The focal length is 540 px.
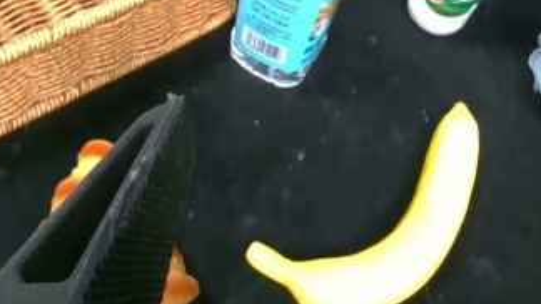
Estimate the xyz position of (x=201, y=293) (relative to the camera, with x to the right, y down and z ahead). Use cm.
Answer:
(-3.6, 7.7, 30.8)

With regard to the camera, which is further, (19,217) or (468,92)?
(468,92)

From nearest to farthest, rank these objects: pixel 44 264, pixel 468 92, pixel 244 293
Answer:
pixel 44 264
pixel 244 293
pixel 468 92

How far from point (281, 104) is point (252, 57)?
0.121 ft

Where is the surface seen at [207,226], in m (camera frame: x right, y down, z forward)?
(-0.035, 0.043, 0.326)

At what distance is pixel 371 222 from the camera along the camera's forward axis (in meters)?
0.339

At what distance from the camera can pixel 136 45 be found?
1.133 ft

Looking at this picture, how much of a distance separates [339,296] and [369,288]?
0.017 meters

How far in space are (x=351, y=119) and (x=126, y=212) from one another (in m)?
0.292

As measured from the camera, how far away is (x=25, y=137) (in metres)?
0.334

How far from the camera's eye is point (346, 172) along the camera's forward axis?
13.89 inches

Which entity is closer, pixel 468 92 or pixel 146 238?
pixel 146 238

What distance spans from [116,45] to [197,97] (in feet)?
0.195

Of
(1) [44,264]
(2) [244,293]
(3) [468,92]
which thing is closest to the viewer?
(1) [44,264]

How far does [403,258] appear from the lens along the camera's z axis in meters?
0.301

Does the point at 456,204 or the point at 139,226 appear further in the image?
the point at 456,204

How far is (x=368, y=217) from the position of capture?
341 mm

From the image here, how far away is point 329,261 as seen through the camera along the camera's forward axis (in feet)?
0.999

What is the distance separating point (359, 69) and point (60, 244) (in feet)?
1.071

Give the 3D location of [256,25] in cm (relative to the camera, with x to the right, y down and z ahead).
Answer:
(-0.8, -7.7, 33.2)

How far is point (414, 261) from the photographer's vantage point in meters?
0.301

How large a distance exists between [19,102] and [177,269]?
0.432 ft

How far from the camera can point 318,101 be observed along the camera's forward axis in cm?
37.5
